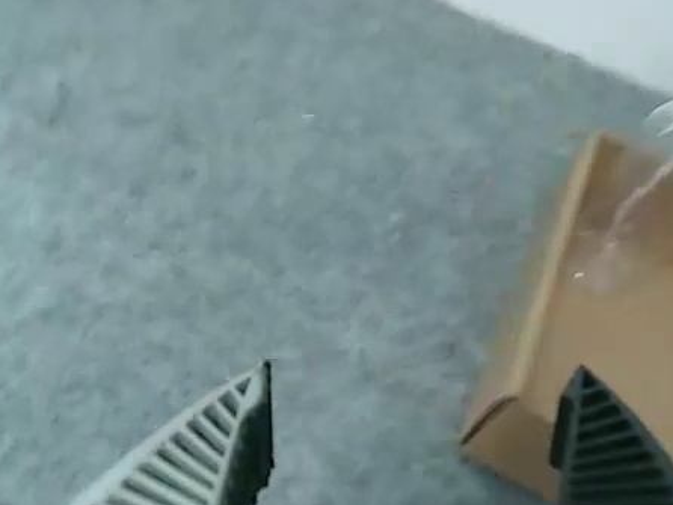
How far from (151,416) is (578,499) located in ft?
0.545

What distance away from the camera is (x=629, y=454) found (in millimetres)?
99

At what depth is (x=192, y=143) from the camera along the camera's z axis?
0.965 ft

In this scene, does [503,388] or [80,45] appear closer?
[503,388]

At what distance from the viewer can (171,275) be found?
0.257 m

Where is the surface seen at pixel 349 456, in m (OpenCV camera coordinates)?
(0.004, 0.070, 0.230)

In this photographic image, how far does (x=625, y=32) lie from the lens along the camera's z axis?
18.16 inches

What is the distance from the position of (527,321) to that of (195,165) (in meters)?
0.150

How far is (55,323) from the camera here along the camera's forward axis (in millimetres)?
239

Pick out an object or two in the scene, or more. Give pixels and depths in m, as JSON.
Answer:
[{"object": "box", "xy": [667, 359], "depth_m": 0.285}]

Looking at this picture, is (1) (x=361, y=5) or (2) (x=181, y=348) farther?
(1) (x=361, y=5)

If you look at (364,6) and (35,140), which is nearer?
(35,140)

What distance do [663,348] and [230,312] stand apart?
0.183 metres

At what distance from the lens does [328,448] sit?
0.230 meters

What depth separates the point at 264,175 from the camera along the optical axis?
11.46 inches

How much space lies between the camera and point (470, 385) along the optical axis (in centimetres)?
25.1

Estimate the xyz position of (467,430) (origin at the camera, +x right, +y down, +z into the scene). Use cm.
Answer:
(4.6, 6.3, 23.5)

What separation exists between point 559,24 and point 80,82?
12.62 inches
